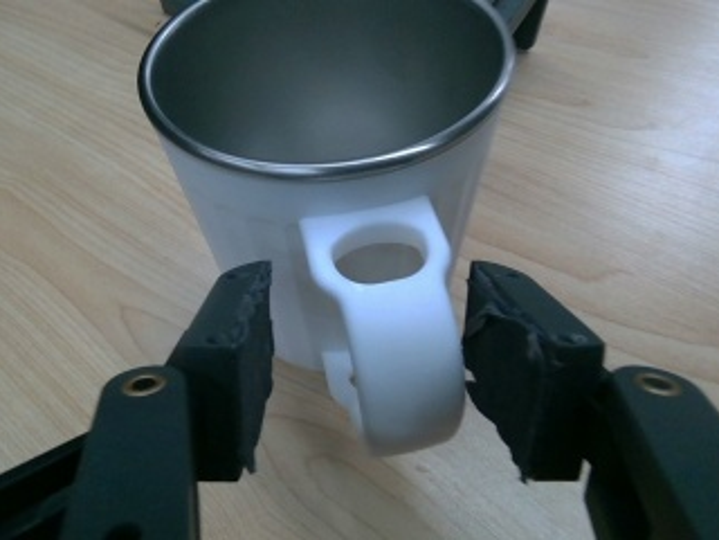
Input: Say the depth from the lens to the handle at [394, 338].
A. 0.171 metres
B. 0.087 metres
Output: B. 0.087 metres
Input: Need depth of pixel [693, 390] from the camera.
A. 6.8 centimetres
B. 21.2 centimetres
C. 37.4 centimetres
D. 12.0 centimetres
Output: A. 6.8 centimetres
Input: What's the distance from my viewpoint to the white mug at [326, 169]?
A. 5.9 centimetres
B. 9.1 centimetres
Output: B. 9.1 centimetres
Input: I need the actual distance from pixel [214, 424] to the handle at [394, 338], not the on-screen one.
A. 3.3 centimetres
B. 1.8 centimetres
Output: A. 3.3 centimetres
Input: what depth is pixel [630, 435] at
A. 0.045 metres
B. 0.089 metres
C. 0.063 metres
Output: C. 0.063 metres
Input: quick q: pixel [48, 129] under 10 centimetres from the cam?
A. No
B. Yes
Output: A. No
